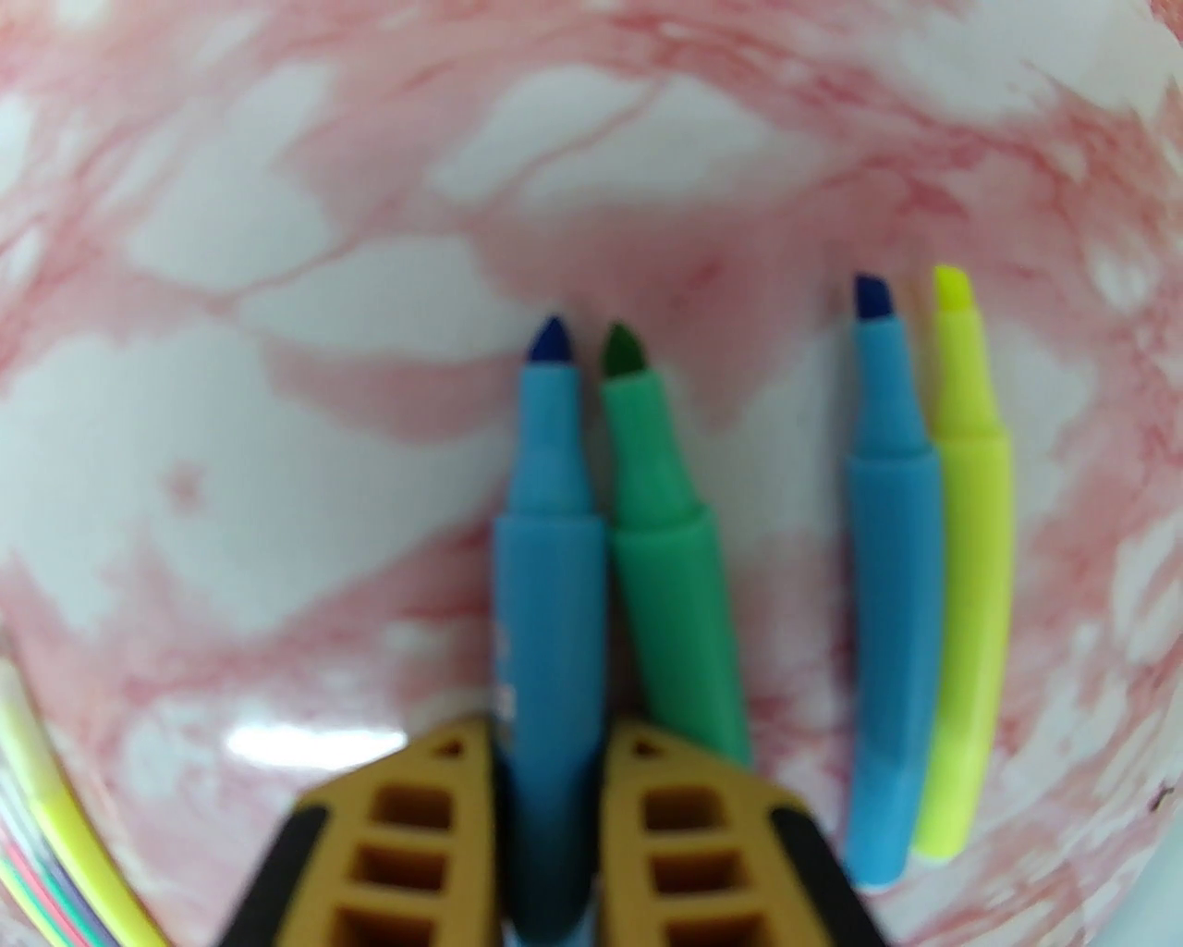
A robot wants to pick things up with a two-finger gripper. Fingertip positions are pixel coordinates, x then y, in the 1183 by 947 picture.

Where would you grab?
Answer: [[787, 672], [1020, 582]]

